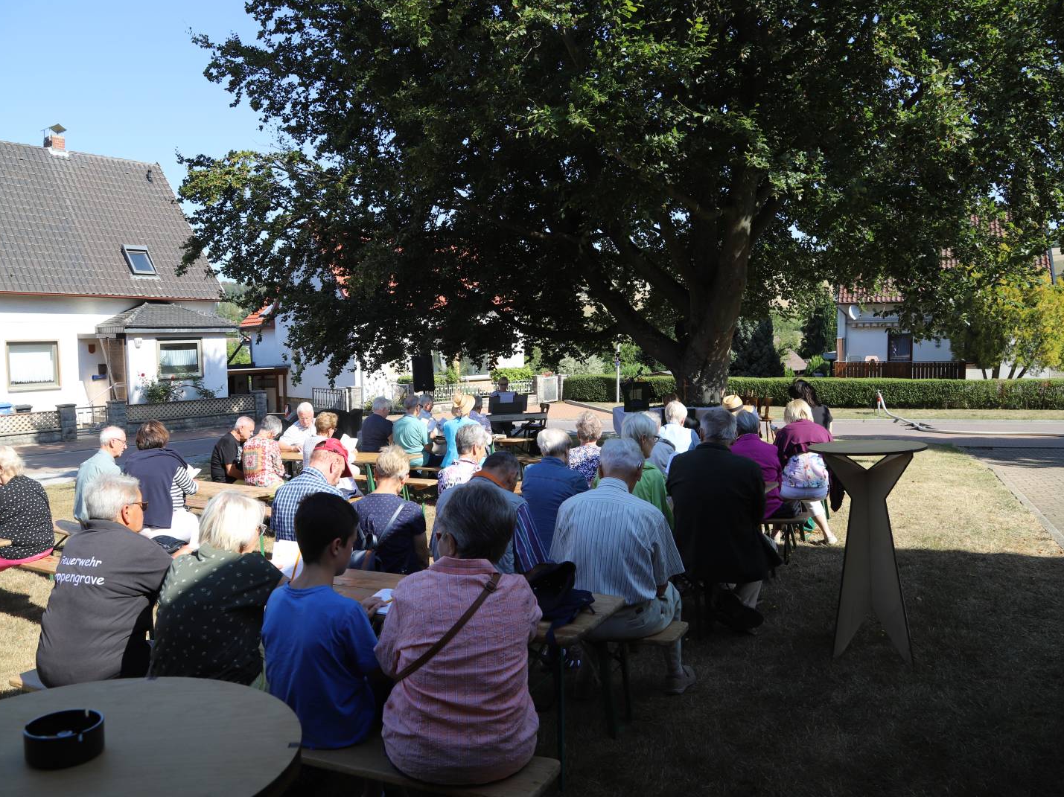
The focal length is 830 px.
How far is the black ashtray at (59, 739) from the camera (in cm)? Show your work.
Edge pixels: (23, 739), (105, 739)
Real size ≈ 20.2 cm
Size in the image = 105 − 23 = 82 px
Distance from the camera = focal length × real size / size in the image = 830 × 20.2 / 82 = 204.5 cm
